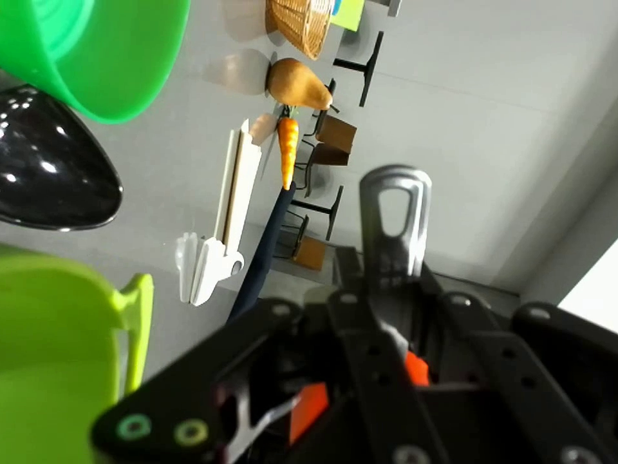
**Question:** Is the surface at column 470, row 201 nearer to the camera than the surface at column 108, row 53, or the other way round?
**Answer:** surface at column 108, row 53

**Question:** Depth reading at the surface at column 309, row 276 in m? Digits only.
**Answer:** 4.65

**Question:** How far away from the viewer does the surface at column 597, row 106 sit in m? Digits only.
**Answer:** 3.67

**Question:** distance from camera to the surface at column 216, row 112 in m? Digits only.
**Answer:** 0.48

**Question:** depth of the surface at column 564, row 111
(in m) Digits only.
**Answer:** 3.73

